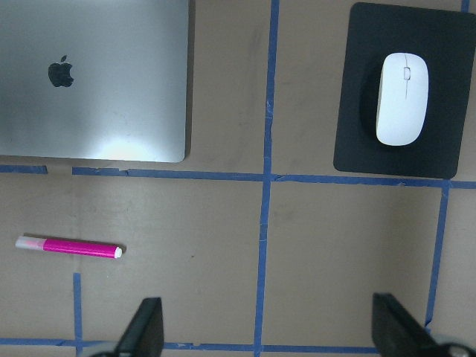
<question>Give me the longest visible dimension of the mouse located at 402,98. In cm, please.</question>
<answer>11 centimeters</answer>
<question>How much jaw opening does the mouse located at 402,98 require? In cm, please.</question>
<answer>6 centimeters</answer>
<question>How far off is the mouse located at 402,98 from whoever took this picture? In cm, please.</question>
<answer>41 centimeters</answer>
